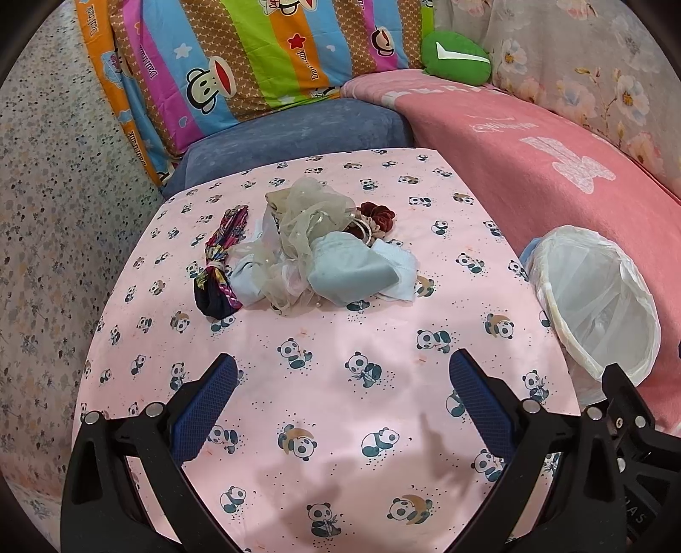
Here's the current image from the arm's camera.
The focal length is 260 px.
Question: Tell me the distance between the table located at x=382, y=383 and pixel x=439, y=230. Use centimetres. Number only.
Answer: 22.0

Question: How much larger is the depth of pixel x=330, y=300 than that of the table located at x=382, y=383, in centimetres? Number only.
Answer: 4.4

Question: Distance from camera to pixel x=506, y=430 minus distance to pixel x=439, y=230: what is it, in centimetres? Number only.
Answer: -28.0

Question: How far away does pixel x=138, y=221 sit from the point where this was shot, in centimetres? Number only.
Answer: 64.2

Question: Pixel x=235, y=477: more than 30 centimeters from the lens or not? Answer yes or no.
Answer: No.

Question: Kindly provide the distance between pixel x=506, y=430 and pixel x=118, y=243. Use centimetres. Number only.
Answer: 86.0

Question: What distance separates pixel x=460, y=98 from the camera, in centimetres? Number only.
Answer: 66.1

